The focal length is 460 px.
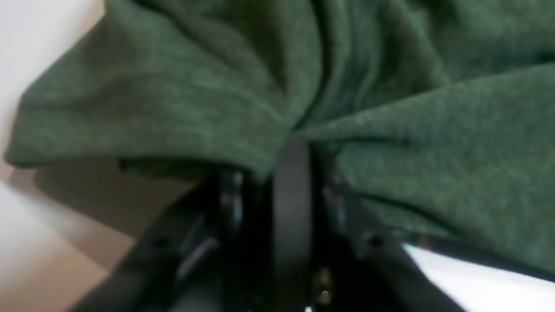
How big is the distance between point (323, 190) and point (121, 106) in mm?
55

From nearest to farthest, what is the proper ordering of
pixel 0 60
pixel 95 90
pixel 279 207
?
pixel 279 207 < pixel 95 90 < pixel 0 60

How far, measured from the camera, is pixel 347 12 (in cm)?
13.0

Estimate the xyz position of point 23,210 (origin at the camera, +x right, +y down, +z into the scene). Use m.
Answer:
(-0.079, 0.017, 0.142)

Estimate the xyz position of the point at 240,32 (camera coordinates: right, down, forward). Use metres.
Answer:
(-0.010, -0.033, 0.127)

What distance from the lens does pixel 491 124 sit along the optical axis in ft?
0.430

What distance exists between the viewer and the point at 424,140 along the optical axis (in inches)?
4.97

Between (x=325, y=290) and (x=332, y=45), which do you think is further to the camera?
(x=332, y=45)

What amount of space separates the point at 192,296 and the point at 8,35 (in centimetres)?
12.8

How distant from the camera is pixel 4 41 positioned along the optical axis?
16.0 cm

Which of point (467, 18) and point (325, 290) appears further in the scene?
point (467, 18)

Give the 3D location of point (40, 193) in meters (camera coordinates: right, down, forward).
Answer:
(-0.074, 0.012, 0.144)

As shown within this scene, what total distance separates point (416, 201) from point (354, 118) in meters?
0.029

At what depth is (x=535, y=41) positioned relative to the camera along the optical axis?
0.141m

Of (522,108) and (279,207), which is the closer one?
(279,207)

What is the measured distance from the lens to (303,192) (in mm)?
99

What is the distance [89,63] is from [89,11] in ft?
0.162

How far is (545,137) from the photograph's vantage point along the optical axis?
13.6 cm

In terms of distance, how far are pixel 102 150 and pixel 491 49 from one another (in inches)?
4.44

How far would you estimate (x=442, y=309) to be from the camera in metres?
0.067

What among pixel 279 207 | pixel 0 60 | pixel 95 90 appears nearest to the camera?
pixel 279 207

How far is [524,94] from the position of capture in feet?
0.436

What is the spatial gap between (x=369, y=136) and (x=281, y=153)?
27 millimetres
